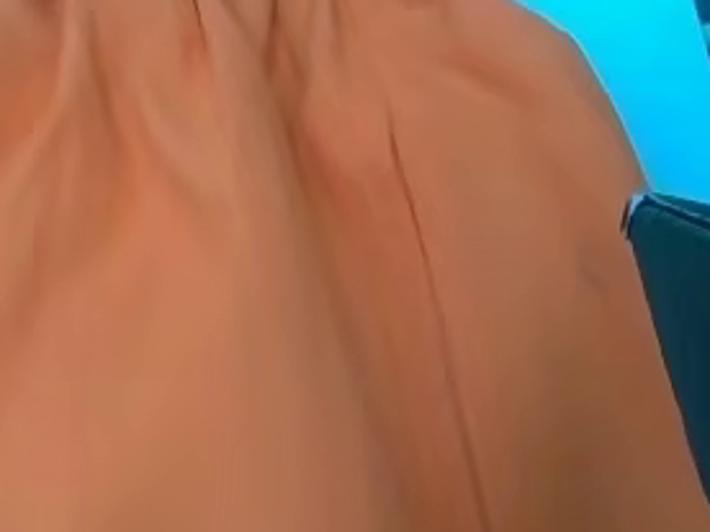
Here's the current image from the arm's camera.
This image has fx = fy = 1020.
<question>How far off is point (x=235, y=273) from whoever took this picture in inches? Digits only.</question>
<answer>8.9</answer>
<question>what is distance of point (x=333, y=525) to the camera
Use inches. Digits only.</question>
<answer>8.1</answer>
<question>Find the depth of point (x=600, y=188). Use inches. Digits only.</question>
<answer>9.4</answer>
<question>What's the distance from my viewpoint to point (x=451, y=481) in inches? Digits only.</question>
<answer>8.4</answer>
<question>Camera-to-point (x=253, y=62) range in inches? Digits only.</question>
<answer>10.0</answer>
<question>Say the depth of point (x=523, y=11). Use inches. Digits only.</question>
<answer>10.2</answer>
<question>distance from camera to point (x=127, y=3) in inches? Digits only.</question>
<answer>10.1</answer>
